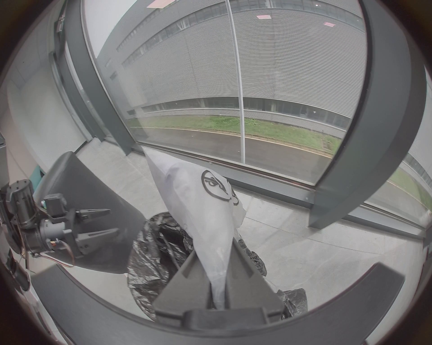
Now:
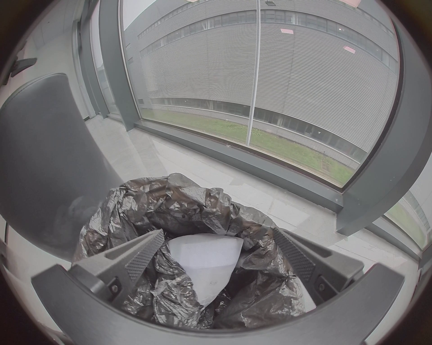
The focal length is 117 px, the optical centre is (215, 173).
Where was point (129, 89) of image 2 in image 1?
[119, 119]
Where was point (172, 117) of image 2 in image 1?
[162, 140]
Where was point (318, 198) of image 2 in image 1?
[289, 198]
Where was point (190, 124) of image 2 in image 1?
[178, 146]
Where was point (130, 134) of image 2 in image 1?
[129, 158]
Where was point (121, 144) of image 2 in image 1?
[125, 170]
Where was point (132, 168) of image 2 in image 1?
[139, 192]
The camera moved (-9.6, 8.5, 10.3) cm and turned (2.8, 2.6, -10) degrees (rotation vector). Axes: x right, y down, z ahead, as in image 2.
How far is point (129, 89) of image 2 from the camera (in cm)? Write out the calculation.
Same point in image 1: (119, 119)
Lens distortion: too large to triangulate
Depth by eye ≈ 65.0 cm
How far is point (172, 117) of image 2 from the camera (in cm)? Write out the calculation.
Same point in image 1: (162, 140)
Lens distortion: too large to triangulate
Depth by eye ≈ 63.6 cm
